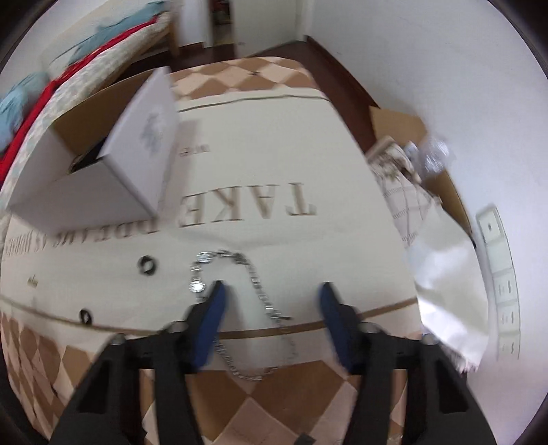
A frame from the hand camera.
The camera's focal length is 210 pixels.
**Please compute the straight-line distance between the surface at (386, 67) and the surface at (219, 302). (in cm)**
The real-world distance between the surface at (386, 67) and the surface at (219, 302) is approximately 107.6cm.

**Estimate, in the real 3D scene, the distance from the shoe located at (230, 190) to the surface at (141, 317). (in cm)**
I'd need a view that shows the shoe, and this one doesn't.

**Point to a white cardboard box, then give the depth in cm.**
(113, 178), 9.3cm

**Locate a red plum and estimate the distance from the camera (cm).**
I don't see any red plum in this image.

